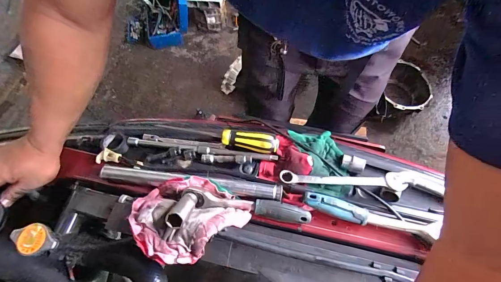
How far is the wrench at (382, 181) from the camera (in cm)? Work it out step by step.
Edges: (280, 180), (413, 181)
Actual size across the view ≈ 22.7 cm
Size in pixels = sqrt((413 - 280)^2 + (181 - 180)^2) = 133 px
Focal length ≈ 270 px
Distance = focal length * actual size / size in pixels = 270 * 22.7 / 133 = 46.1 cm
